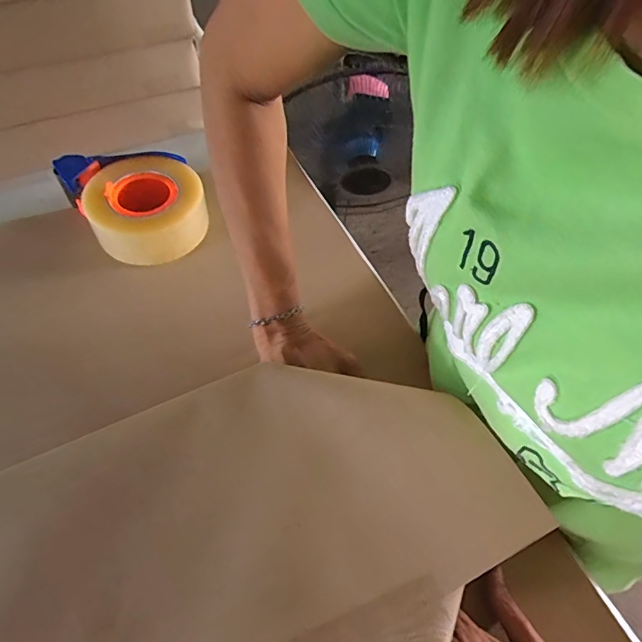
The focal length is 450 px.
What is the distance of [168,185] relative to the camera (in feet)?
1.765

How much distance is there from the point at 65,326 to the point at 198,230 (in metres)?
0.179

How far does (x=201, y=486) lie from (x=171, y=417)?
6.0cm

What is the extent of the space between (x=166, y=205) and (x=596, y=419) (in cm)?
47.5

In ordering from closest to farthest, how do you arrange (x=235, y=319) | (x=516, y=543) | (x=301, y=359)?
1. (x=516, y=543)
2. (x=301, y=359)
3. (x=235, y=319)

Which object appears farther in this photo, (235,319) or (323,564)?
(235,319)

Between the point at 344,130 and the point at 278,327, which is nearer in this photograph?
the point at 278,327

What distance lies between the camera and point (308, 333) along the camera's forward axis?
17.17 inches

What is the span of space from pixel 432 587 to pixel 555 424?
14.8 cm

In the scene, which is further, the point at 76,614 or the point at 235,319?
the point at 235,319

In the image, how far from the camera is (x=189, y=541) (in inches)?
12.38

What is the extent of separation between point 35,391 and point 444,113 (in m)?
0.493

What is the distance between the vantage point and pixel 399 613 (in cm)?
28.3

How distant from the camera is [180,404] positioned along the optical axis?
366 millimetres

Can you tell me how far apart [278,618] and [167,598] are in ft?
0.242

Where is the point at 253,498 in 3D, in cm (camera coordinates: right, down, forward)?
(-5.0, 12.9, 33.1)

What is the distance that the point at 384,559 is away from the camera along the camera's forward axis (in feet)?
0.985

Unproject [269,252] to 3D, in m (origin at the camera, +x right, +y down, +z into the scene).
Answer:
(-0.046, -0.061, 0.402)

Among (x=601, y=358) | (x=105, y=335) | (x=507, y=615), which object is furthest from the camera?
(x=105, y=335)

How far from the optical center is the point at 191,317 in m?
0.570

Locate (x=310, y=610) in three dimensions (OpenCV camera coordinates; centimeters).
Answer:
(-0.7, 18.2, 28.6)

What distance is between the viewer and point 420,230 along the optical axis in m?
0.239

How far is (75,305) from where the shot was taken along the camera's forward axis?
498 millimetres
